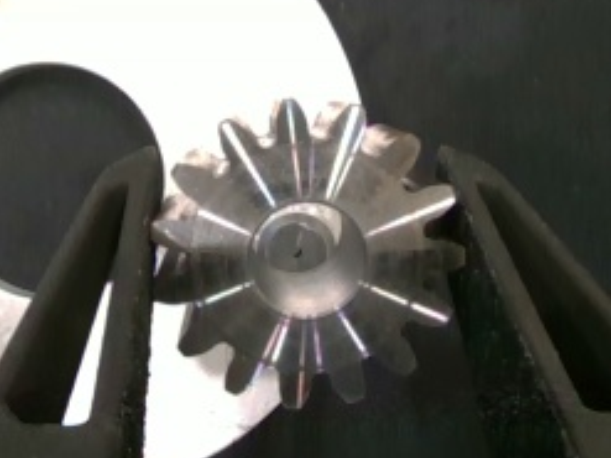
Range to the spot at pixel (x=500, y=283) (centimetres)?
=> 9.5 cm
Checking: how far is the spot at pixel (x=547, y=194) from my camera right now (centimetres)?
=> 18.1 cm
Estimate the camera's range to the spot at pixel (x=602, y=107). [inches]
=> 7.1 in
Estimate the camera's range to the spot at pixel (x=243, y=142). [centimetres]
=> 10.6 cm
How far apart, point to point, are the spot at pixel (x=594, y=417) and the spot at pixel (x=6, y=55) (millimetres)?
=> 139 mm
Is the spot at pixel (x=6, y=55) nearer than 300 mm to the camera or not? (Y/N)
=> Y
